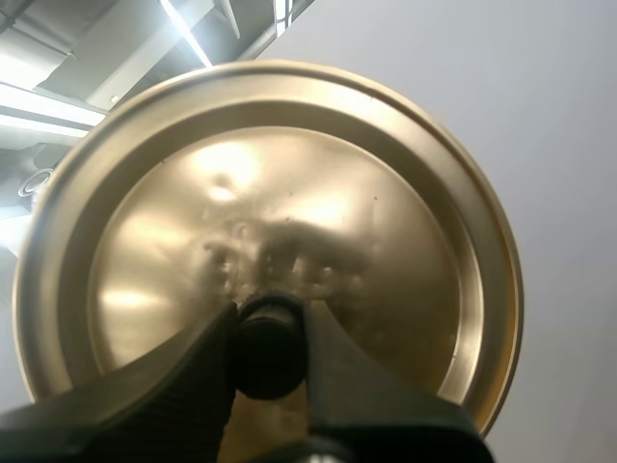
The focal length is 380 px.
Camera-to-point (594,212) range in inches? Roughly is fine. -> 18 inches
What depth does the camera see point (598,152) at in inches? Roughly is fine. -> 17 inches
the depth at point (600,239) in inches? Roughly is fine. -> 18 inches
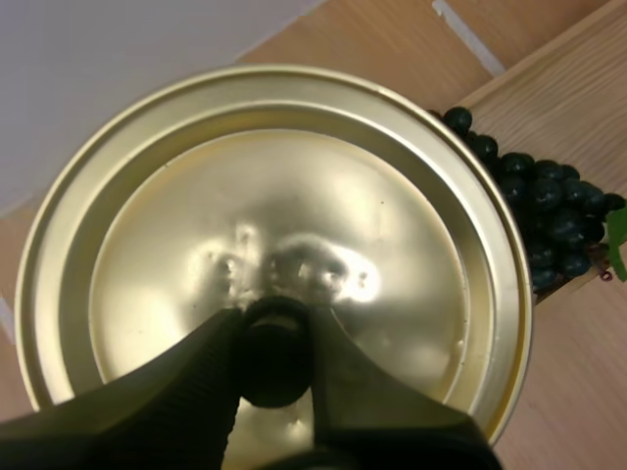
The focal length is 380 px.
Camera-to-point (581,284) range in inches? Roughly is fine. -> 11 inches
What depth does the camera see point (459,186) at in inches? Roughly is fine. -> 6 inches
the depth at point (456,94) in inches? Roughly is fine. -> 12 inches
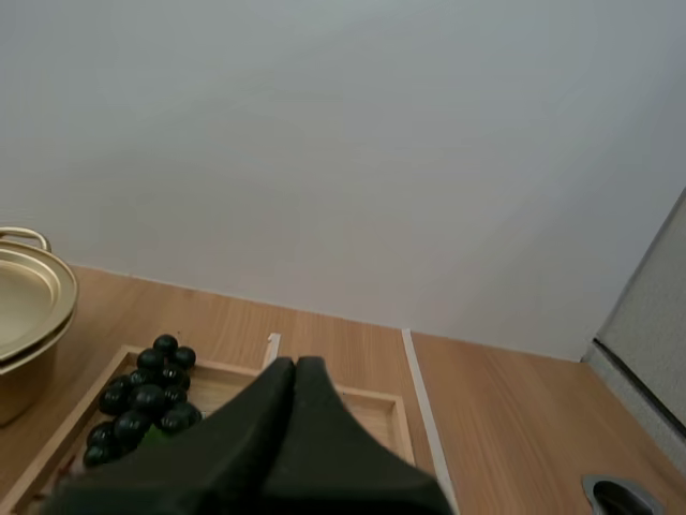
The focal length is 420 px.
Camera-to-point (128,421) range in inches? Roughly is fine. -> 10 inches
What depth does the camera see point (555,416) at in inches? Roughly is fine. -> 18 inches
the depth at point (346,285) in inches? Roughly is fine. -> 21 inches
